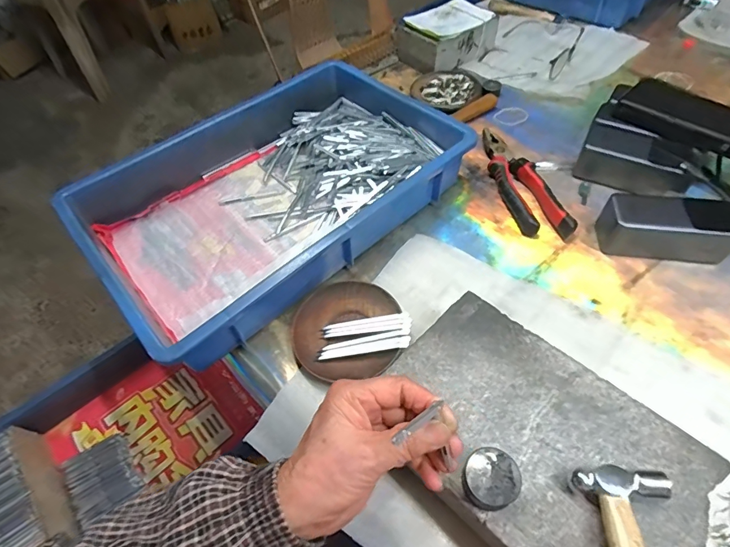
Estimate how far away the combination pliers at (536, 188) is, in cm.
55.8
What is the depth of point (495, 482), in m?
0.290
